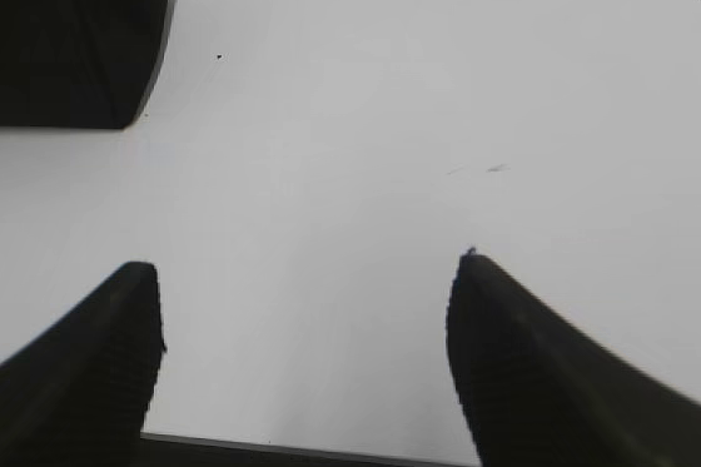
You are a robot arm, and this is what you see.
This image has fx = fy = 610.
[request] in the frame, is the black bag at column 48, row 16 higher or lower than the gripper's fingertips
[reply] The black bag at column 48, row 16 is higher in the frame.
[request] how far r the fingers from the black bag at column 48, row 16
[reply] 0.312 meters in a straight line.
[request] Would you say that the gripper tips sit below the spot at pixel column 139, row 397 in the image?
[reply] No.
